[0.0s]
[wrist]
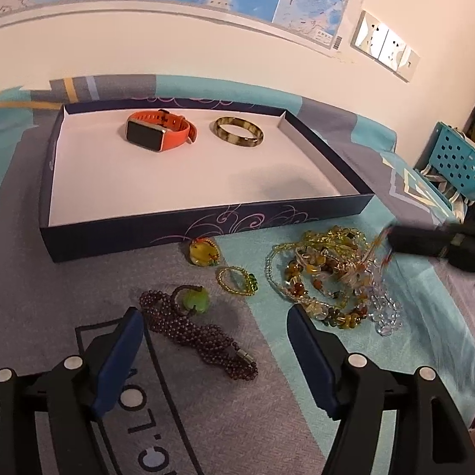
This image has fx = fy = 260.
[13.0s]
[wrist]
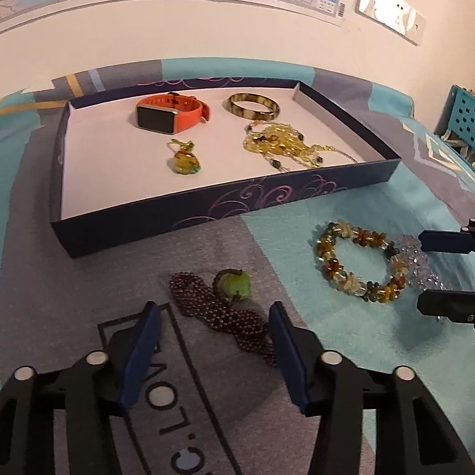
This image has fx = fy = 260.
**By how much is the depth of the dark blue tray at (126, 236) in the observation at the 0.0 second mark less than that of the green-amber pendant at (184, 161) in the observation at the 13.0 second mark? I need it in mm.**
37 mm.

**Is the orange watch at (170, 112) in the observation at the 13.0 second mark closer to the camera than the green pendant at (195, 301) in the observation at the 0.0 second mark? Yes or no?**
No.

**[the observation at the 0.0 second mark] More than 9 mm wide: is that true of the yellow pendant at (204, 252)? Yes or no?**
Yes.

